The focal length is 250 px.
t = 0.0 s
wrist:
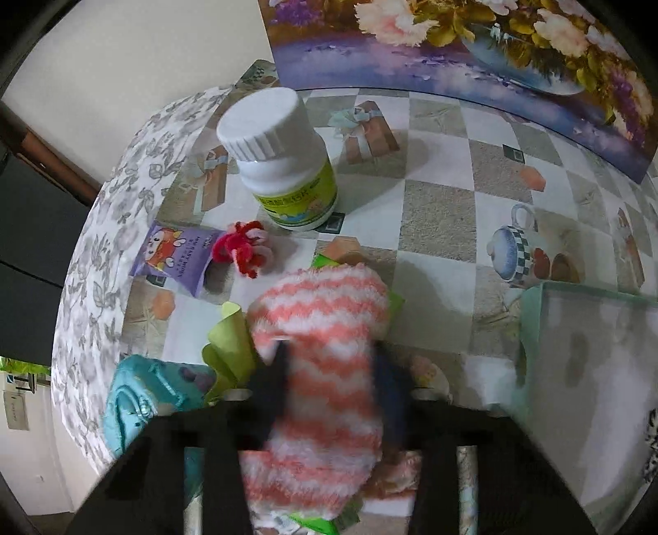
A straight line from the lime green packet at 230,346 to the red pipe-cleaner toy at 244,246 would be 0.075 m long.
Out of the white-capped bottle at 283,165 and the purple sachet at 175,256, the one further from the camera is the purple sachet.
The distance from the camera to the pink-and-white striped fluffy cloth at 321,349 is 0.113 m.
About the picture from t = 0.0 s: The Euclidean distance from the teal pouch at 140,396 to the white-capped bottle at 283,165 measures 0.147 m.
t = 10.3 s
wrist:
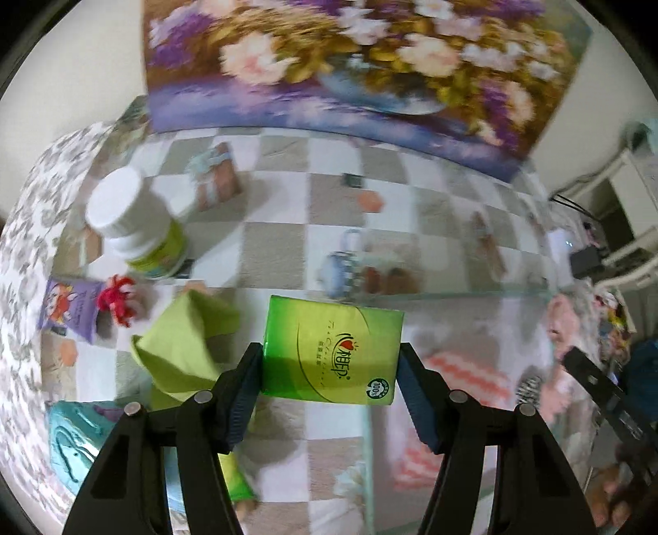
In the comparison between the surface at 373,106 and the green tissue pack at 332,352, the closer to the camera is the green tissue pack at 332,352.
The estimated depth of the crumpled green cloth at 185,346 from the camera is 0.160 m.
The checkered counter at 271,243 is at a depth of 0.234 m.
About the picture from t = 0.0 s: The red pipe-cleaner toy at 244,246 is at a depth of 0.175 m.
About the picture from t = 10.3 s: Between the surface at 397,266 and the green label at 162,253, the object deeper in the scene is the surface at 397,266.
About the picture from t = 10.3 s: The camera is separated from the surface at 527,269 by 0.291 m.
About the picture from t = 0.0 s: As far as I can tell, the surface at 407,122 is 0.214 m from the camera.
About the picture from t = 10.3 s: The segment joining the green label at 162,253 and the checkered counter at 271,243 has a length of 0.103 m.
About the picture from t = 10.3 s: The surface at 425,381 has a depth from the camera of 0.092 m.
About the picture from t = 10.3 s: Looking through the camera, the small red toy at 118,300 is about 0.165 m away.
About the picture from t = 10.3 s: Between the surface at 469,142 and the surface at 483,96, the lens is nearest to the surface at 483,96.
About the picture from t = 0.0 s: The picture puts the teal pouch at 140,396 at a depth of 0.094 m.
